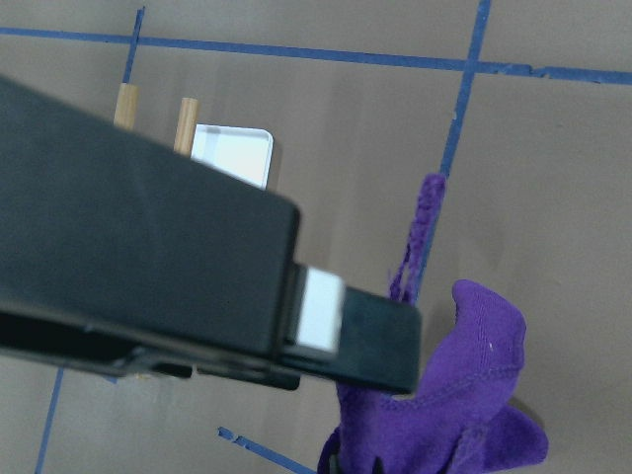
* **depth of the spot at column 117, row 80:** 22.4 inches
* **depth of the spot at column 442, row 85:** 16.1 inches
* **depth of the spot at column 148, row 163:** 2.6 inches
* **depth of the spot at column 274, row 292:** 3.1 inches
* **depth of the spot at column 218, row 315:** 2.8 inches
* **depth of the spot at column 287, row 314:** 3.2 inches
